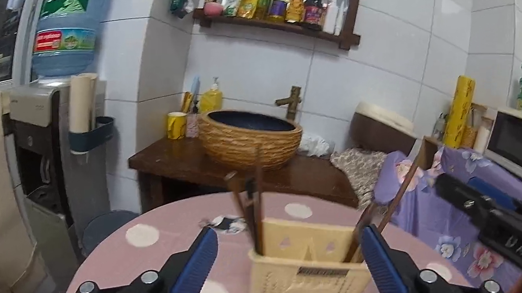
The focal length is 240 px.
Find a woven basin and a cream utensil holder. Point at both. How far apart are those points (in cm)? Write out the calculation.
Woven basin: pixel (231, 136), depth ≈ 70.3 cm
Cream utensil holder: pixel (303, 292), depth ≈ 23.4 cm
Difference across the image ≈ 29.3 cm
Depth difference = 70.3 - 23.4 = 46.9 cm
Total distance = √(difference across the image² + depth difference²) = √(29.3² + 46.9²) = 55.3 cm
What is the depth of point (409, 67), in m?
1.038
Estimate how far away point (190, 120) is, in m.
0.957
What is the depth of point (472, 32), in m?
0.929
